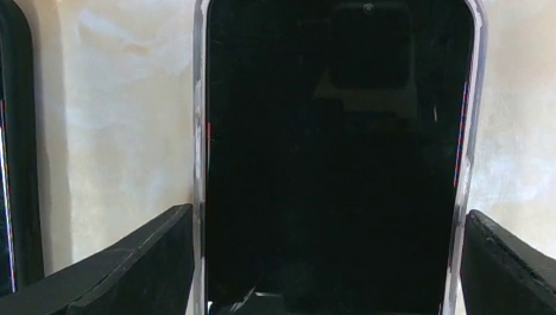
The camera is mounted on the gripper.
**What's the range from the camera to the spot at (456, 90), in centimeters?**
14.1cm

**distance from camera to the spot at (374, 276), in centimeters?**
15.3cm

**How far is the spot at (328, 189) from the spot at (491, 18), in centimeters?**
6.9cm

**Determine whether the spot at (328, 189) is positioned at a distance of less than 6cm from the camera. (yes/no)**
No

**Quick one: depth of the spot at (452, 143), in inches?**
5.7in

